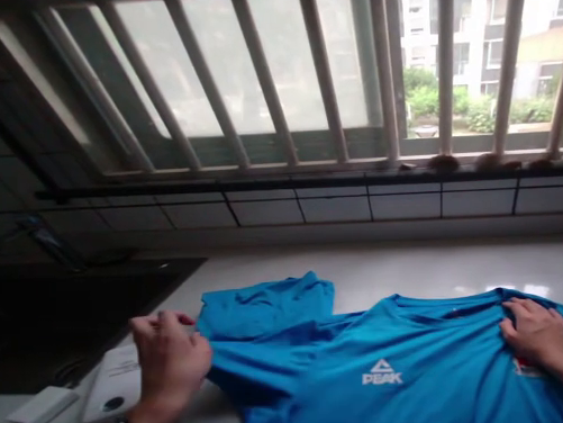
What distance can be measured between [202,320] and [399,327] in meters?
0.295

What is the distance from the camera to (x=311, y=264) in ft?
2.582

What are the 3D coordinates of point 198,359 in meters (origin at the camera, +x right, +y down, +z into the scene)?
(-0.089, 0.208, 0.391)

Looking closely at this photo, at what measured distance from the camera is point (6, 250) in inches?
36.25

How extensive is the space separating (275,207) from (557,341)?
0.625m

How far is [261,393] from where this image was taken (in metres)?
0.408

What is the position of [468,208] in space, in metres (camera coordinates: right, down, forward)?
(0.376, -0.018, 0.674)

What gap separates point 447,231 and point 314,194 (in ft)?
0.983

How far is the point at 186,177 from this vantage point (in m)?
0.845

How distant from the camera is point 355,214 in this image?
0.764m

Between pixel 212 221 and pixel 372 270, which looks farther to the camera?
pixel 212 221

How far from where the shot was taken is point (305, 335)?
0.494 meters

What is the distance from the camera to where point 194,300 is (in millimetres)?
692

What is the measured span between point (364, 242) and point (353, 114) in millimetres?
353

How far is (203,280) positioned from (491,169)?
63.3 centimetres

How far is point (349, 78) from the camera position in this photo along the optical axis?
77.4 cm

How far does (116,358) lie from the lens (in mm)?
532

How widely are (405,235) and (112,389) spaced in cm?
58.4

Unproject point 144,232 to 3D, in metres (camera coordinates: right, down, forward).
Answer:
(-0.288, 0.072, 0.927)
